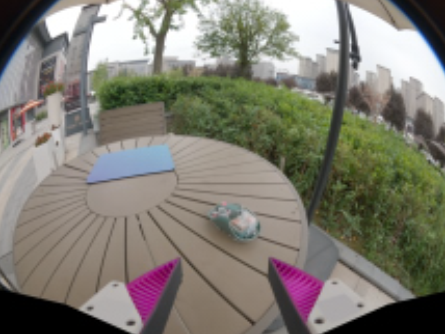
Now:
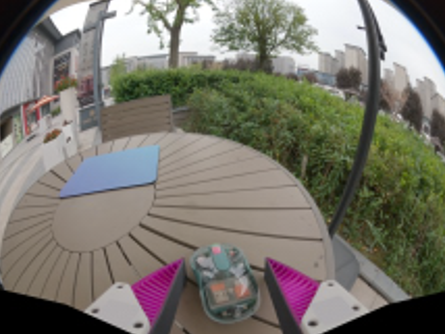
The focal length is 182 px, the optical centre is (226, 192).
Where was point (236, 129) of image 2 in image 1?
[217, 134]
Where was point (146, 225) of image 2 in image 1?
[176, 195]
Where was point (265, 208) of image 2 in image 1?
[255, 184]
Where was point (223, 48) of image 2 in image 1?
[205, 55]
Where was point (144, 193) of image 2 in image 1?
[166, 178]
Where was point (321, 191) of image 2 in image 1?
[298, 188]
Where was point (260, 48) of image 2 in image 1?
[242, 55]
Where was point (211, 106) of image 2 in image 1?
[194, 113]
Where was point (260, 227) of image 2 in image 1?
[254, 194]
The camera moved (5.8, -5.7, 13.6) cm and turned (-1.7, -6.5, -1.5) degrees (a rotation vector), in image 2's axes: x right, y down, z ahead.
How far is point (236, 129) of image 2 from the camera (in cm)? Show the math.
Same point in image 1: (217, 134)
Lens distortion: small
Corrected for the turn = (217, 134) rotated by (1.7, 6.5, 1.5) degrees = (239, 128)
Parallax in x = 239 - 236 = 3 px, too small to triangulate
Estimated depth ~ 229.8 cm
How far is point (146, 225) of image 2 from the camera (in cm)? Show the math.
Same point in image 1: (176, 195)
Lens distortion: too large to triangulate
Estimated depth ~ 25.5 cm
